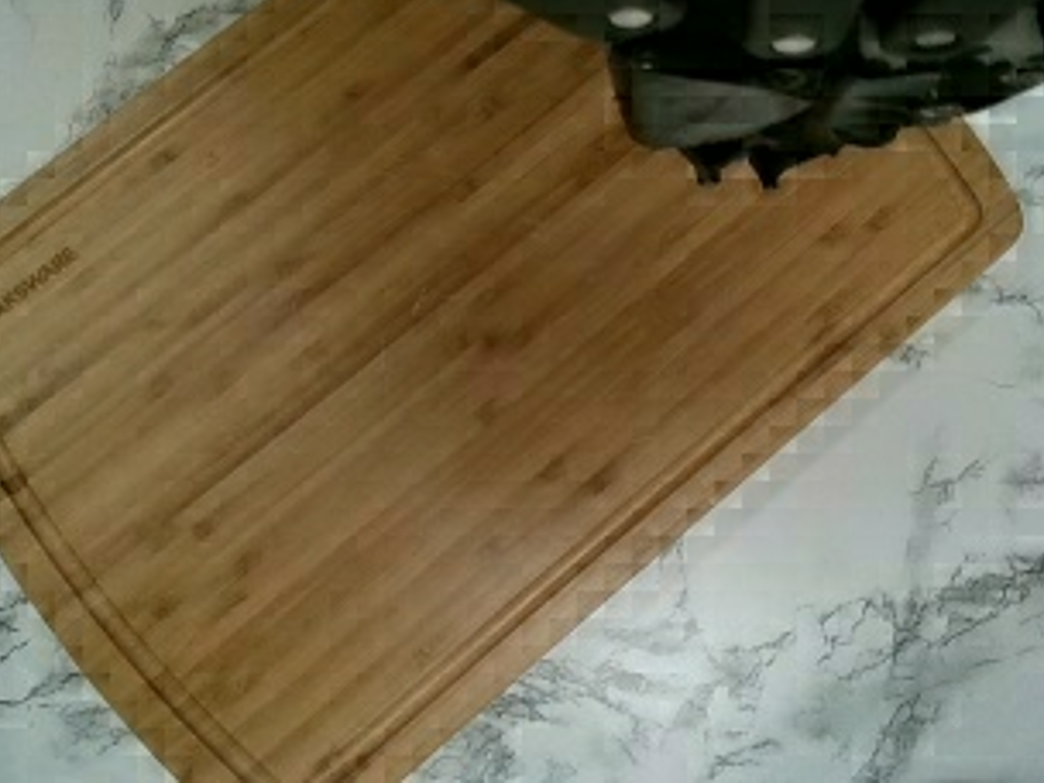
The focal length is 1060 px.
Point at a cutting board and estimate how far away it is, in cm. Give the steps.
Position in the image: (376, 424)
Endpoints: (215, 39), (655, 553)
Apparent size = √((655 − 215)² + (553 − 39)²) = 677 px
Real size ≈ 29.2 cm
Distance from the camera = focal length × real size ÷ apparent size = 1060 × 29.2 ÷ 677 = 45.7 cm
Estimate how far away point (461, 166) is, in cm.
45.2
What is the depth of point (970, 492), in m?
0.43
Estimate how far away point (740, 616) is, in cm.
42.3
